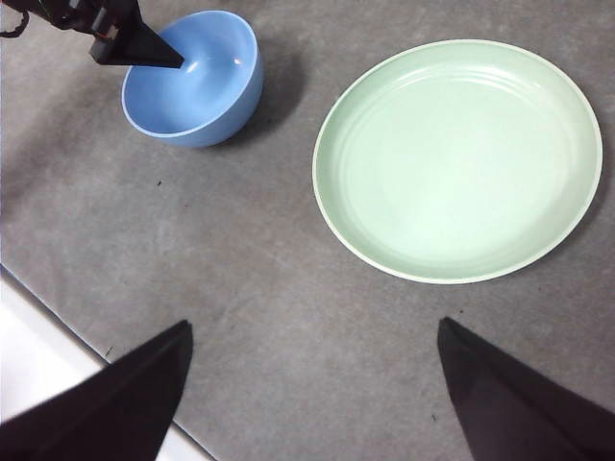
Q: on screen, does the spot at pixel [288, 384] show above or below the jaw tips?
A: below
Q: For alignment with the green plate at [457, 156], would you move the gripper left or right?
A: right
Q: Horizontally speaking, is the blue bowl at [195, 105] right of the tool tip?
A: no
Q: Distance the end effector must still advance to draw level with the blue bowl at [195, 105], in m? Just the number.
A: 0.346
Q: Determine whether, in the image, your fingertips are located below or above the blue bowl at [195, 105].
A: below
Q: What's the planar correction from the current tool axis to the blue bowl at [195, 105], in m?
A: 0.120 left, 0.031 up
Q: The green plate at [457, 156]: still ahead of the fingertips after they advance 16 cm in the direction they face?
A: yes
